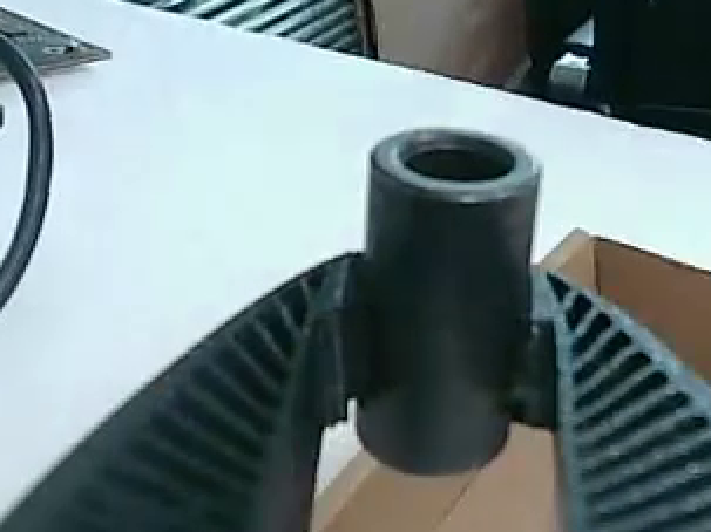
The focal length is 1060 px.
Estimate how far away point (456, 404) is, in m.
0.12
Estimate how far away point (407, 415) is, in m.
0.12
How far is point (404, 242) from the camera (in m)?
0.12
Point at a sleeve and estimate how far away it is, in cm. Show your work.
Pixel: (451, 294)
Edge pixels: (433, 475), (449, 129)
Size in the image = √((449 - 433)² + (475 - 129)²) = 346 px
True size ≈ 4.2 cm
Depth = focal length × true size / size in the image = 1060 × 4.2 / 346 = 12.9 cm
